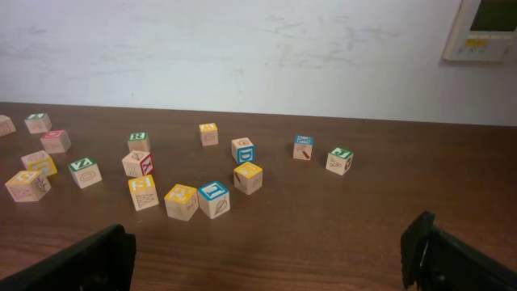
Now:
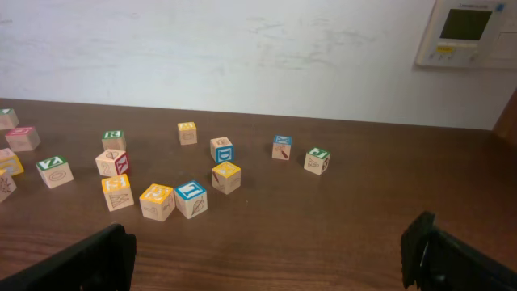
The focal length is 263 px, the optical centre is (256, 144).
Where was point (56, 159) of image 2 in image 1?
[86, 160]
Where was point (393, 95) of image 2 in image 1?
[418, 92]
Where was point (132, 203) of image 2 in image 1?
[157, 203]
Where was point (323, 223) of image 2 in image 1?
[347, 224]
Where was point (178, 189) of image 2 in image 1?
[202, 189]
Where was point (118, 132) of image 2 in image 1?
[142, 133]
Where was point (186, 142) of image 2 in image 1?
[207, 143]
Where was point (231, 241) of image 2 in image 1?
[254, 241]
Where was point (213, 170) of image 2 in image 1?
[235, 170]
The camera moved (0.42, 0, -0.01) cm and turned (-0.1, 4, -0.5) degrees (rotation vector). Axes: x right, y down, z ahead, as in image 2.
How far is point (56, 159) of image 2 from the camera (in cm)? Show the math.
In image 1: (86, 160)
Lens distortion: small
With the camera's turn undone = (86, 160) rotated by (0.1, -4, 0.5) degrees = (59, 159)
Shift in x = 59 - 56 = 3 px, too small to triangulate
Depth by eye ≈ 37.3 cm
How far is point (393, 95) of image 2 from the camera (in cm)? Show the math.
In image 1: (418, 92)
Lens distortion: small
With the camera's turn undone = (418, 92) rotated by (0.1, -4, 0.5) degrees = (394, 95)
Shift in x = 394 - 393 = 1 px, too small to triangulate
Depth by eye ≈ 61.7 cm
